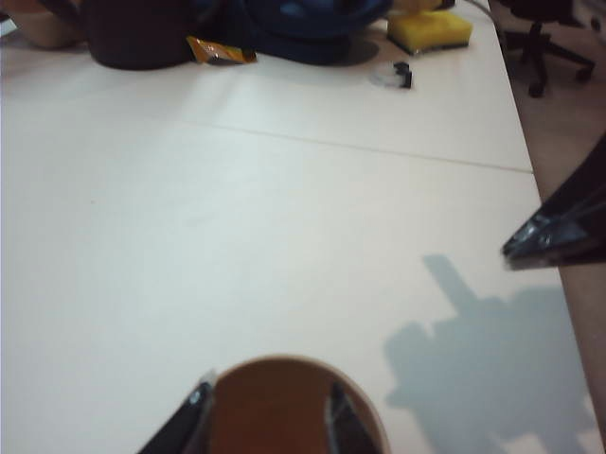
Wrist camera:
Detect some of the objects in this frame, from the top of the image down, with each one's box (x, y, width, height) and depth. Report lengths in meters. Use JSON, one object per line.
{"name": "black pot", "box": [40, 0, 181, 70], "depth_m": 0.536}
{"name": "beige bowl", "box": [1, 0, 82, 48], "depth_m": 0.575}
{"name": "yellow sponge", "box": [387, 10, 85, 45], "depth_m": 0.610}
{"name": "beige bowl", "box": [210, 356, 180, 98], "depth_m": 0.191}

